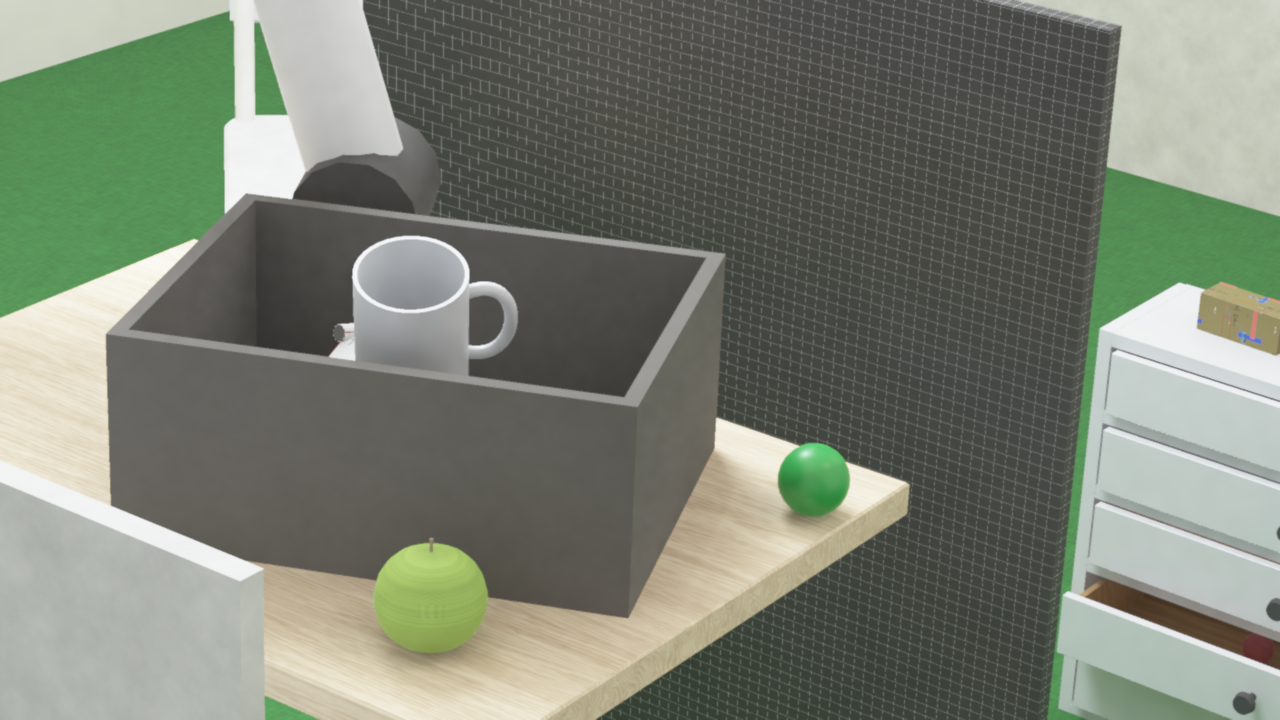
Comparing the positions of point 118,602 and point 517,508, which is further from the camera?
point 517,508

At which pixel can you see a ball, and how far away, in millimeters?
[813,479], 2434 millimeters

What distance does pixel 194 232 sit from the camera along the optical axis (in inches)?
211.73

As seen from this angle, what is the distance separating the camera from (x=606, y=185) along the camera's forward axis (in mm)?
2949

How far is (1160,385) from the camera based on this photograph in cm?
377.7

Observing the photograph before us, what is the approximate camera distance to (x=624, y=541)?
2.28m

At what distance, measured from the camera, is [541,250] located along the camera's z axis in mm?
2526

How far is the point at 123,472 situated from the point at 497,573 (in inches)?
11.50

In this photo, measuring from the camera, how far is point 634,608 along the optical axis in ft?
7.61

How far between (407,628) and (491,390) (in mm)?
181

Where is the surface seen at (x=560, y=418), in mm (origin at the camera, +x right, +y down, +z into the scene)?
(-57, 42, 2254)

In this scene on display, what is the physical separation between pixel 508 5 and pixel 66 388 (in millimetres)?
596

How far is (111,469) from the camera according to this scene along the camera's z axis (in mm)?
2359

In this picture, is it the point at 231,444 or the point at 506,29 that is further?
the point at 506,29

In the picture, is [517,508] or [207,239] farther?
[207,239]

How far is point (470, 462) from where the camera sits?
2.29m

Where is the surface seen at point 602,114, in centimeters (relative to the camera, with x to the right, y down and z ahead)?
(-3.5, -22.7, 292.5)

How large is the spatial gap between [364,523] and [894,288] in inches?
25.80
